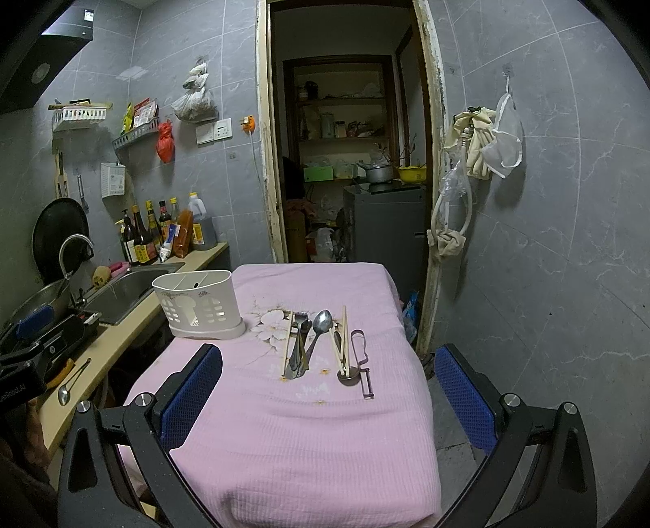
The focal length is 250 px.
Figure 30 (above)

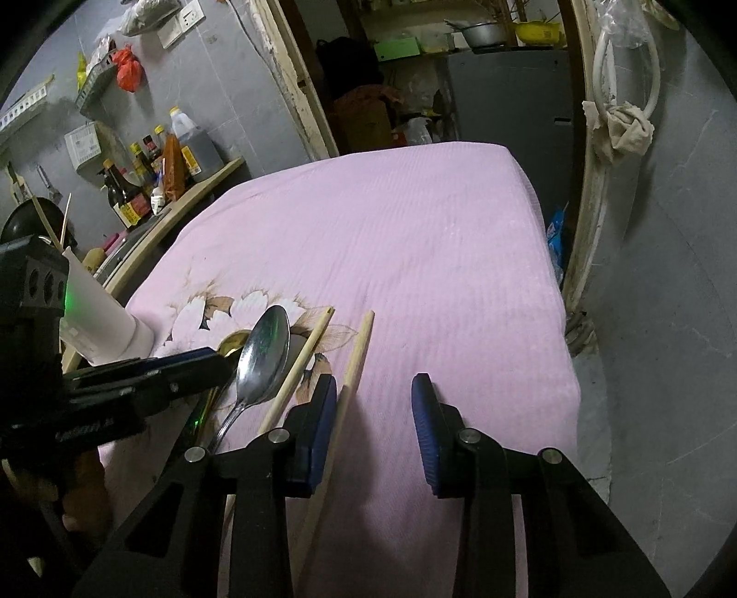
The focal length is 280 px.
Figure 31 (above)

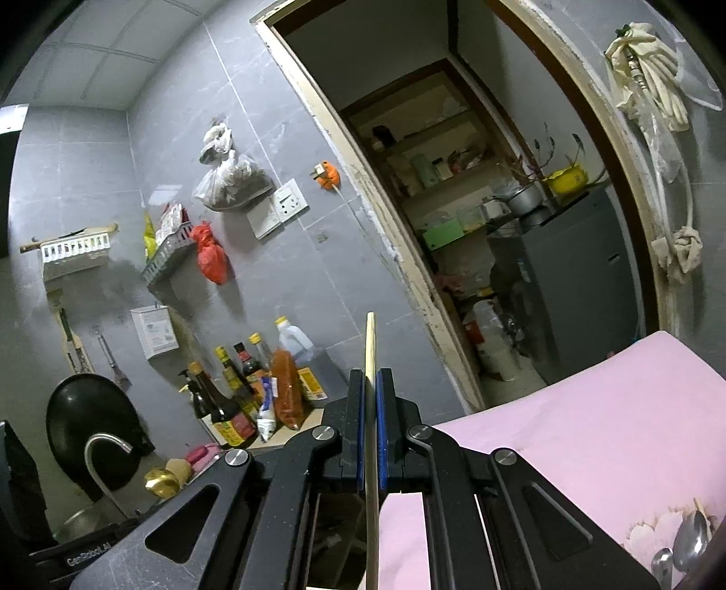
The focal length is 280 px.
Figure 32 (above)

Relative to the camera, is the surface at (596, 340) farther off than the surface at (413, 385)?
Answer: yes
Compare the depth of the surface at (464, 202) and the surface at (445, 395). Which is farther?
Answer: the surface at (464, 202)
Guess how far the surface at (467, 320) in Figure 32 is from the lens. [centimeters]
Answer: 151 cm
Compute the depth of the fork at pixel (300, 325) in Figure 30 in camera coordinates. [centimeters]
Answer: 49 cm
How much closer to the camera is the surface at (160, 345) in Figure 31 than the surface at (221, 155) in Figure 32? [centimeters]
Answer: 37 cm
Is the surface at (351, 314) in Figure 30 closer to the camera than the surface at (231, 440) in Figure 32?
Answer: yes
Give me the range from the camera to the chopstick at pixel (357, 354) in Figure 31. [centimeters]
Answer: 14 cm
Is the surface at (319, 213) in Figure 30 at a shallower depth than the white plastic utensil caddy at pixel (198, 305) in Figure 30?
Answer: no
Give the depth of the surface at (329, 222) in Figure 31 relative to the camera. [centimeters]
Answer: 24 cm
